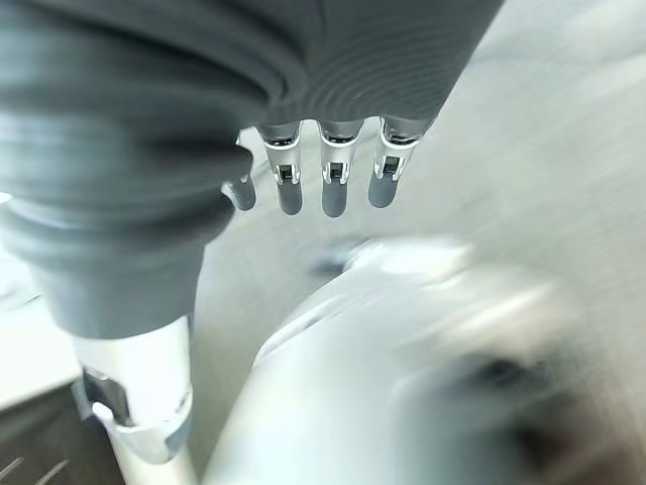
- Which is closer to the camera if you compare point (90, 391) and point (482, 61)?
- point (90, 391)
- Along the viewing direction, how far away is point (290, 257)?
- 641 mm
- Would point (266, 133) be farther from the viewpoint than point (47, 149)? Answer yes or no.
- yes
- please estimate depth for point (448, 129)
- 577 mm
